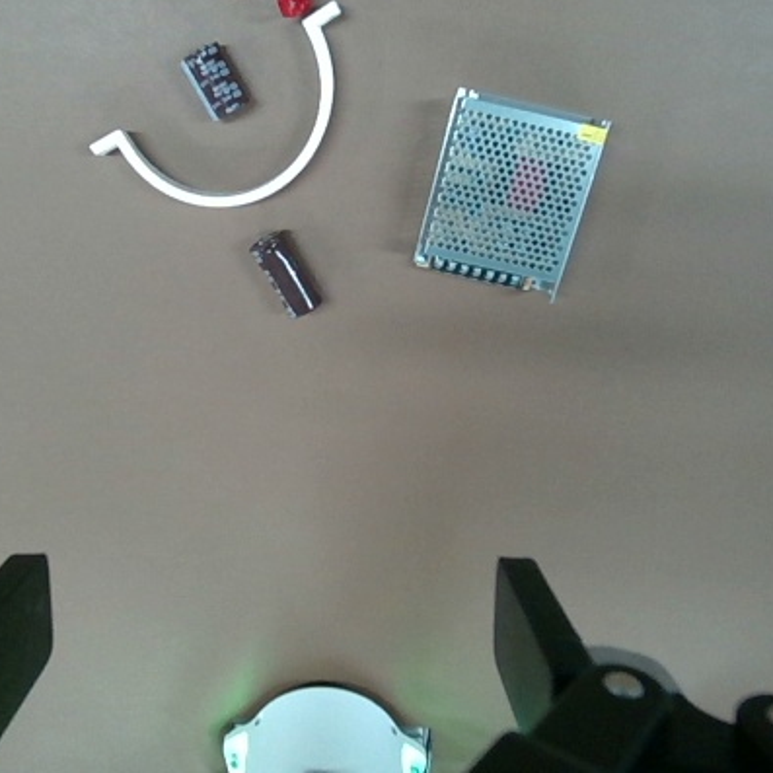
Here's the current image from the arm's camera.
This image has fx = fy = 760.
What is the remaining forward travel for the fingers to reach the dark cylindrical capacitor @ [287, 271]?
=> Around 15.6 in
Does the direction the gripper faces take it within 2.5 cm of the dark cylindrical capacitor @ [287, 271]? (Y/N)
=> N
